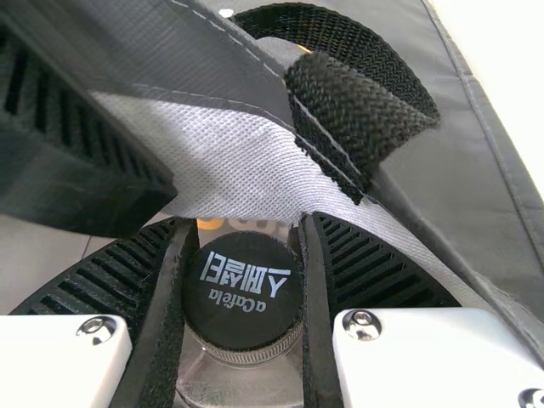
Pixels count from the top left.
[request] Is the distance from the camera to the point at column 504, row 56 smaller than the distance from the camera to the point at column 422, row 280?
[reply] No.
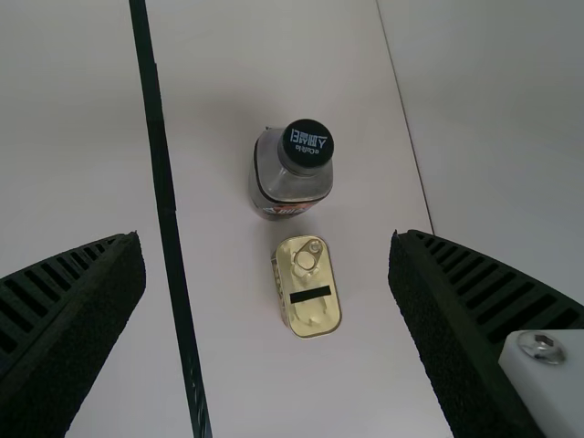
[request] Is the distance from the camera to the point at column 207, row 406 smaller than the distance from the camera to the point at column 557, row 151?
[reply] No.
